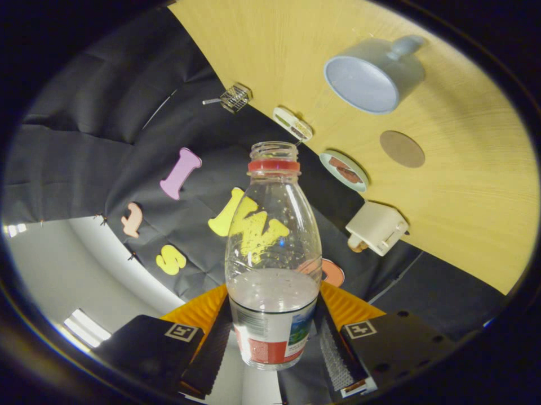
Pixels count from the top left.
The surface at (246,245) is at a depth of 9.5 cm.
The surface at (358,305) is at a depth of 8.4 cm.
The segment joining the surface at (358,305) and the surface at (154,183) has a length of 114.6 cm.
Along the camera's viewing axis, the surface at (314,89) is 30.6 cm out.
